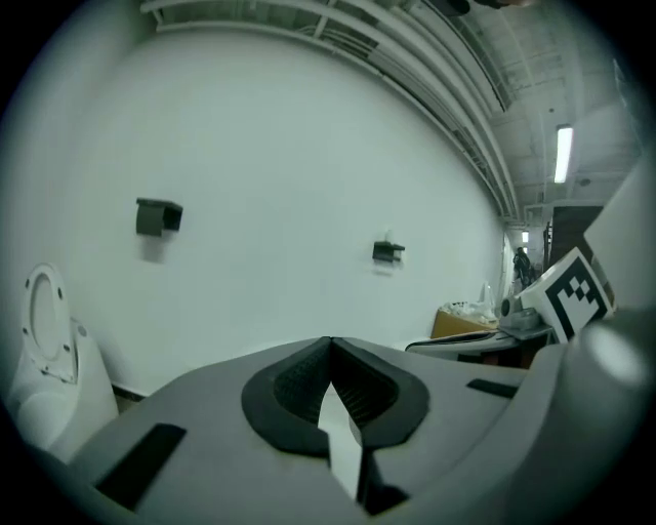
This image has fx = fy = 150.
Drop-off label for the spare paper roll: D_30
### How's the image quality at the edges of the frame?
The corners are black and the edges are strongly warped by the fisheye lens.

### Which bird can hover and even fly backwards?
The hummingbird

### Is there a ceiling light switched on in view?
Yes, a ceiling light is on at the upper right.

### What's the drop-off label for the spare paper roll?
The spare paper roll goes to D_30.

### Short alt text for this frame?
Fisheye wrist view of a mock restroom setup

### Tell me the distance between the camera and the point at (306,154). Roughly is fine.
The point at (306,154) sits about 66 cm away.

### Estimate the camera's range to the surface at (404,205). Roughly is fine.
Maybe 94 cm.

